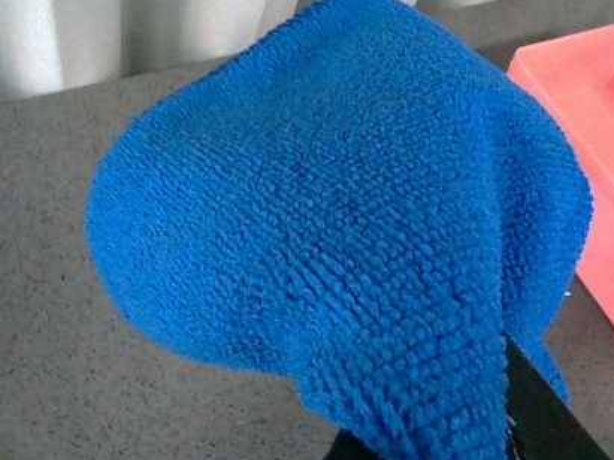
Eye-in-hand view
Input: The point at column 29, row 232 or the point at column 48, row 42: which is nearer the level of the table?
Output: The point at column 29, row 232.
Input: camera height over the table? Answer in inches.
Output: 15.7 inches.
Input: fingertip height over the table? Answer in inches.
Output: 12.2 inches.
